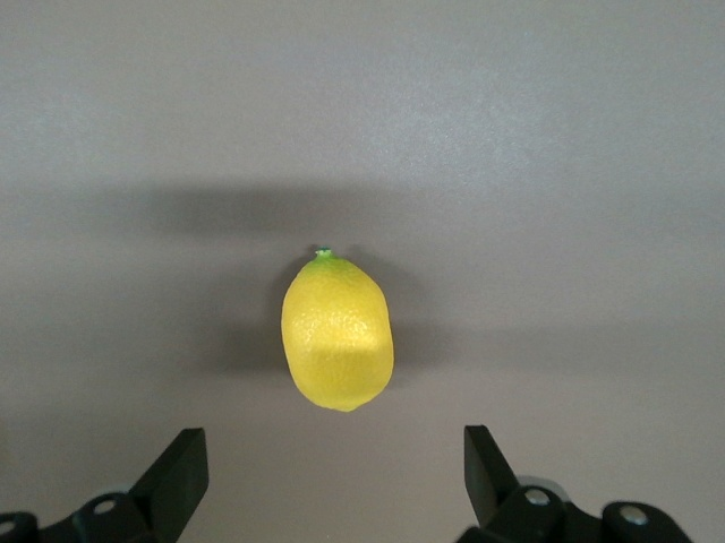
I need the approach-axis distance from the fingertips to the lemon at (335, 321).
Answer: 60mm.
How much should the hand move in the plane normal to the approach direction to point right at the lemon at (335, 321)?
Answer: Left by 3mm, up by 29mm.
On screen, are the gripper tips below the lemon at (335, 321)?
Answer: Yes.
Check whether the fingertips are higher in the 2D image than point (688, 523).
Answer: Yes.
